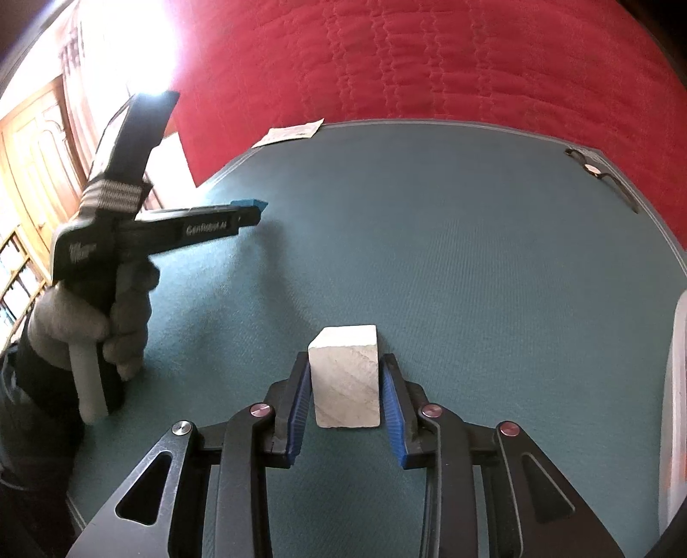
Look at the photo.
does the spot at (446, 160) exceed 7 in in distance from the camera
Yes.
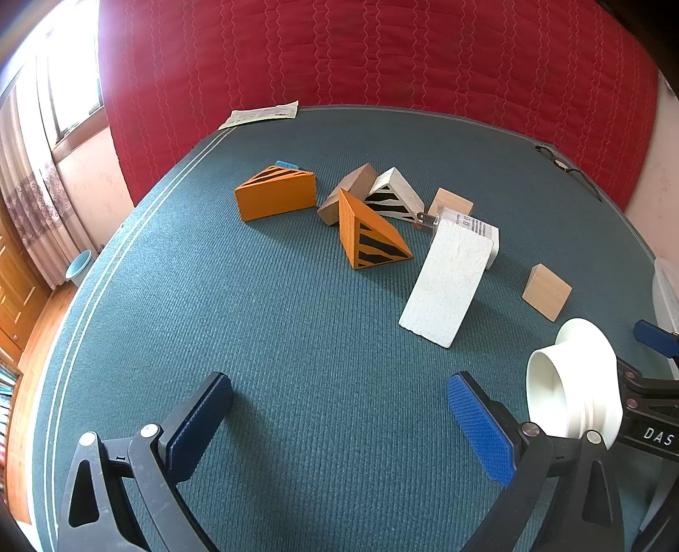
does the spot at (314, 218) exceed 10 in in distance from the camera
No.
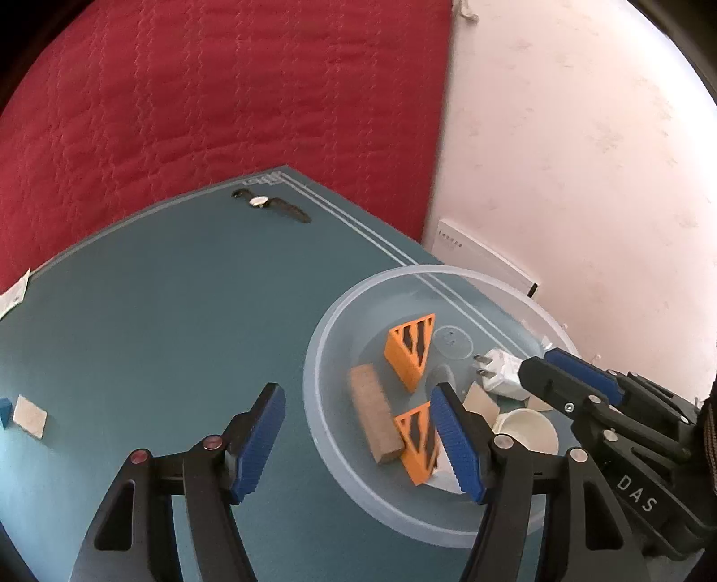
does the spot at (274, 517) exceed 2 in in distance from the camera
Yes.
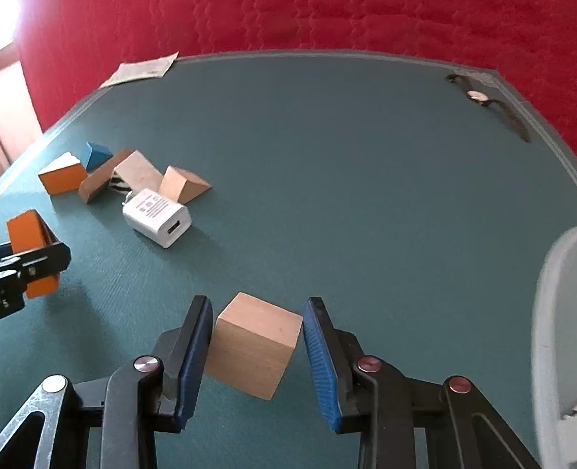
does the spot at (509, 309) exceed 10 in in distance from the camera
No.
